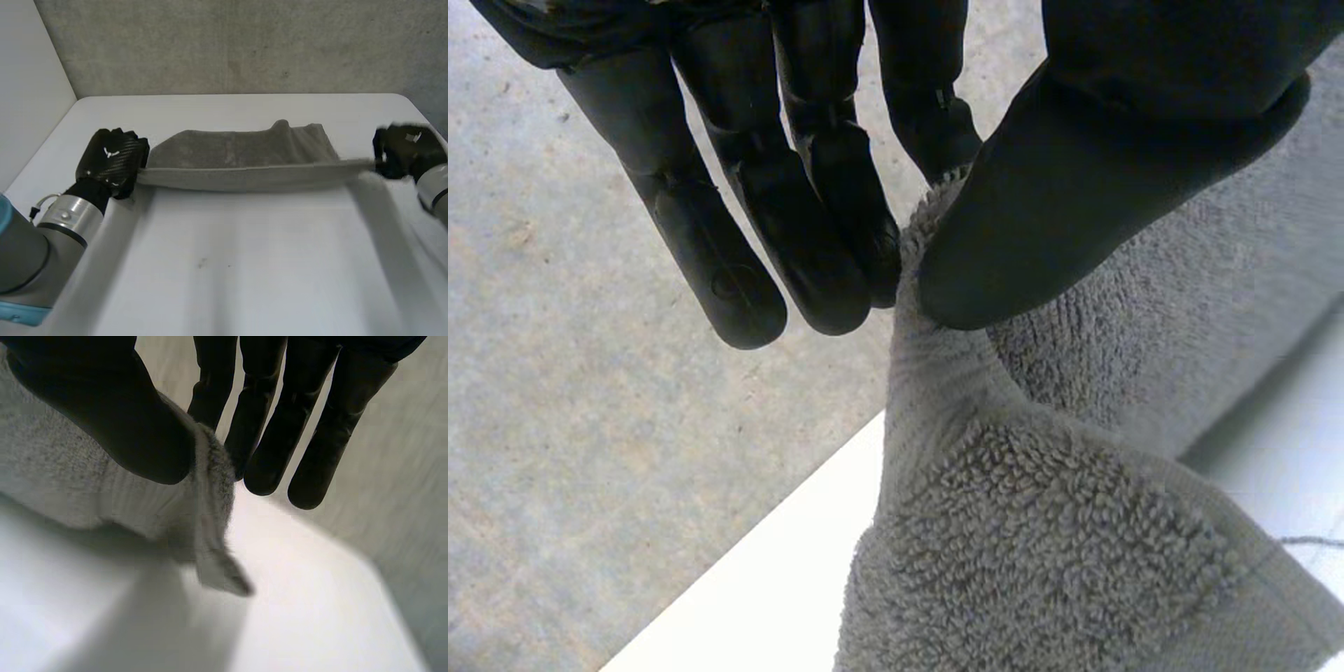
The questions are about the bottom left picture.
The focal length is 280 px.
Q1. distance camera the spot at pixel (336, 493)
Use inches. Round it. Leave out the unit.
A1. 24

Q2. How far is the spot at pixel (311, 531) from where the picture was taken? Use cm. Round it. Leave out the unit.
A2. 59

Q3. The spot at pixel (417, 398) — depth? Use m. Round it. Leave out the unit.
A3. 0.53

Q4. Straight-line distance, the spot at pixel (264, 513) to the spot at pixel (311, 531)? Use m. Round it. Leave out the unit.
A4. 0.14

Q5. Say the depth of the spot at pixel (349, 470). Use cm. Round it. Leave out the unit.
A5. 60

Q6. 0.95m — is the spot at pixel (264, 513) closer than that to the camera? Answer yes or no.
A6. yes

